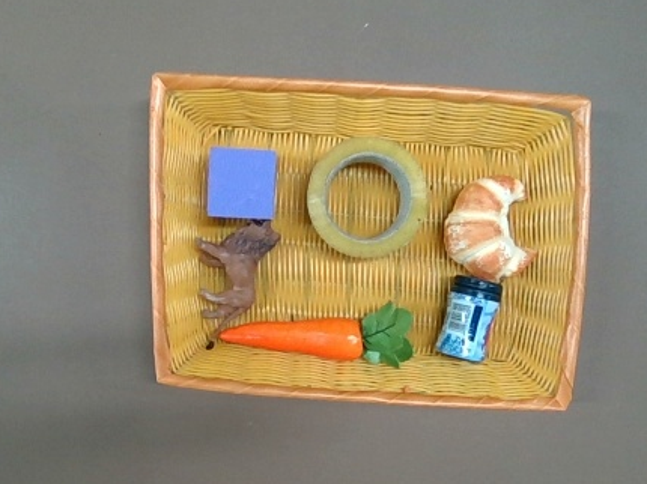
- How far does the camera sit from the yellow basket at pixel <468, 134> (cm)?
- Roughly 55.3 centimeters.
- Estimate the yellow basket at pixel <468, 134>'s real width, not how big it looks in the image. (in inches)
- The yellow basket at pixel <468, 134>: about 15.5 inches.
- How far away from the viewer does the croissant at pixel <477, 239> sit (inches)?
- Approximately 21.3 inches.
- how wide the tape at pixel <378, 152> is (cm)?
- About 11.0 centimeters, judging by the image.
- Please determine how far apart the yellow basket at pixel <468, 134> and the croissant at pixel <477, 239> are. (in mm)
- It comes to 103 millimeters.
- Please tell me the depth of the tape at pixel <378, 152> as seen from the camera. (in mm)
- Approximately 533 millimeters.
